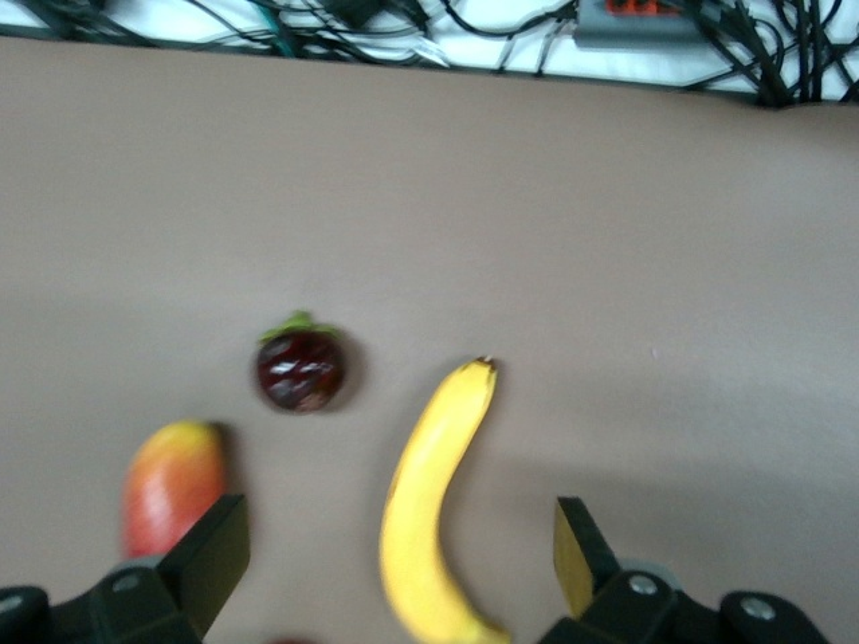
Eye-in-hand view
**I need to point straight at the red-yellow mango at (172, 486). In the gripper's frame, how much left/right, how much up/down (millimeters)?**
It's 156 millimeters left and 53 millimeters down.

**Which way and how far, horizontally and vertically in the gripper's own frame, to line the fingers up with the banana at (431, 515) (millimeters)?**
The gripper should go 9 millimeters right and 69 millimeters down.

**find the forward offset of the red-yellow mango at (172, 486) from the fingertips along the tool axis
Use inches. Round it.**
Still 6 inches.

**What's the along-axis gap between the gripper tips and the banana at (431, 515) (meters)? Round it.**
That'd be 0.15 meters.

